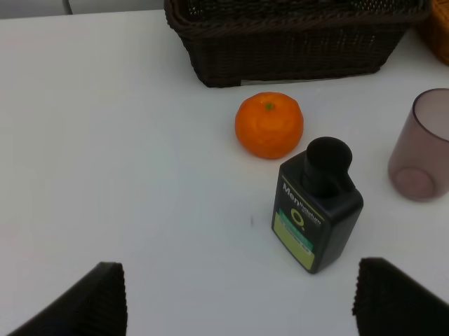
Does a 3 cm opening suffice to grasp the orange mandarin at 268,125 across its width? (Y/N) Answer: N
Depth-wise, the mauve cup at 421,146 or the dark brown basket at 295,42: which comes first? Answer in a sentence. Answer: Looking at the mauve cup at 421,146 and the dark brown basket at 295,42, the camera sits closer to the mauve cup.
